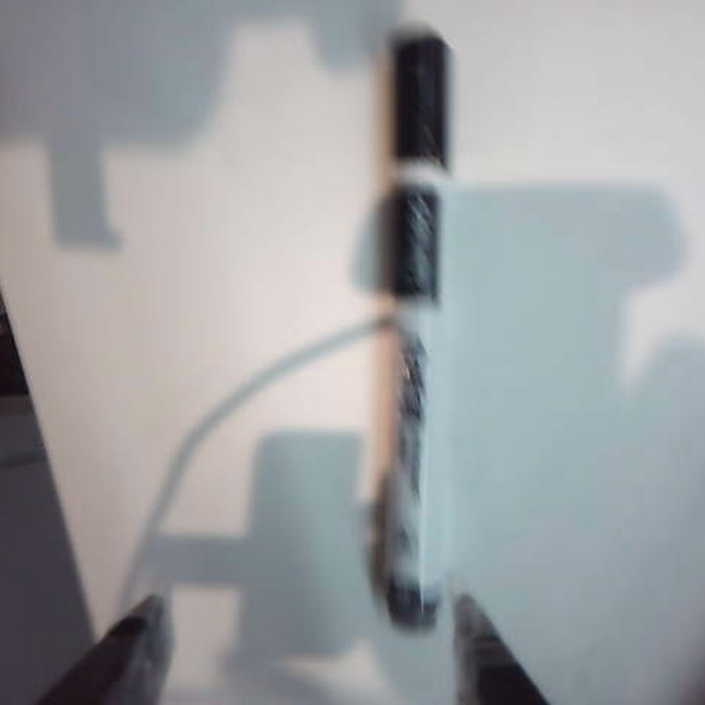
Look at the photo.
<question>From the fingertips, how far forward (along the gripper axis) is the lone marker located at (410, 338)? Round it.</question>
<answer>9 centimeters or so.</answer>
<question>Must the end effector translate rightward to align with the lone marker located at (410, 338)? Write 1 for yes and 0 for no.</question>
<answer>1</answer>
